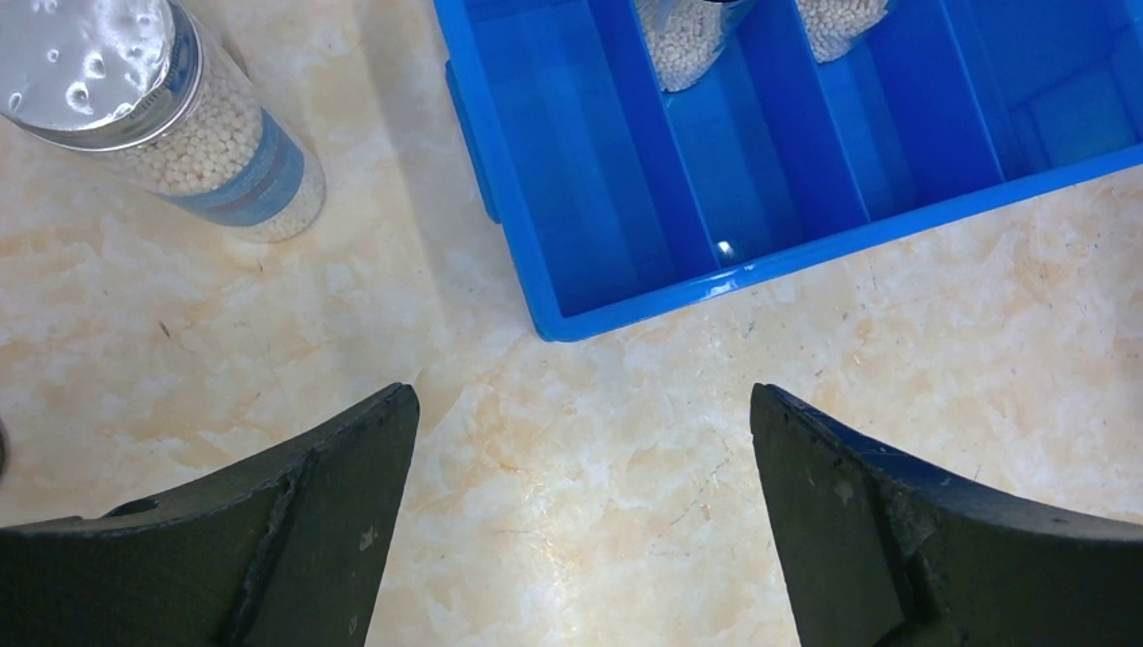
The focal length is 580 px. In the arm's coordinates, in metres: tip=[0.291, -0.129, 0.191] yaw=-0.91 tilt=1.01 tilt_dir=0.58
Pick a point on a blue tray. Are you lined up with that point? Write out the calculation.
Blue tray: at (669, 198)
Spot straight below the gripper: (537, 400)
Error right in the image ≈ 0.065 m
Error up in the image ≈ 0.105 m
Image right, in the arm's axes = (cos(yaw), sin(yaw)) = (cos(-0.91), sin(-0.91)) = (0.614, -0.790)
Image up, in the arm's axes = (-sin(yaw), cos(yaw)) = (0.790, 0.614)
Move = error right × image right + error up × image up = 0.065 × (0.614, -0.790) + 0.105 × (0.790, 0.614) = (0.123, 0.013) m
Target = tip + move = (0.291, -0.129) + (0.123, 0.013) = (0.414, -0.116) m
Length of the move = √(0.123² + 0.013²) = 0.124 m
Lined up (within 0.02 m)? 0.124 ≥ 0.02, so no
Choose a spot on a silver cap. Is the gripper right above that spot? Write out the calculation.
Silver cap: at (101, 61)
Spot straight below the gripper: (537, 400)
Error right in the image ≈ -0.133 m
Error up in the image ≈ 0.092 m
Image right, in the arm's axes = (cos(yaw), sin(yaw)) = (cos(-0.91), sin(-0.91)) = (0.614, -0.790)
Image up, in the arm's axes = (-sin(yaw), cos(yaw)) = (0.790, 0.614)
Move = error right × image right + error up × image up = -0.133 × (0.614, -0.790) + 0.092 × (0.790, 0.614) = (-0.009, 0.162) m
Target = tip + move = (0.291, -0.129) + (-0.009, 0.162) = (0.282, 0.033) m
Length of the move = √((-0.009)² + 0.162²) = 0.162 m
Lined up (within 0.02 m)? 0.162 ≥ 0.02, so no
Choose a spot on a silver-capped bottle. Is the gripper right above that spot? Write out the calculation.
Silver-capped bottle: at (124, 86)
Spot straight below the gripper: (537, 400)
Error right in the image ≈ -0.127 m
Error up in the image ≈ 0.086 m
Image right, in the arm's axes = (cos(yaw), sin(yaw)) = (cos(-0.91), sin(-0.91)) = (0.614, -0.790)
Image up, in the arm's axes = (-sin(yaw), cos(yaw)) = (0.790, 0.614)
Move = error right × image right + error up × image up = -0.127 × (0.614, -0.790) + 0.086 × (0.790, 0.614) = (-0.010, 0.153) m
Target = tip + move = (0.291, -0.129) + (-0.010, 0.153) = (0.281, 0.024) m
Length of the move = √((-0.010)² + 0.153²) = 0.153 m
Lined up (within 0.02 m)? 0.153 ≥ 0.02, so no
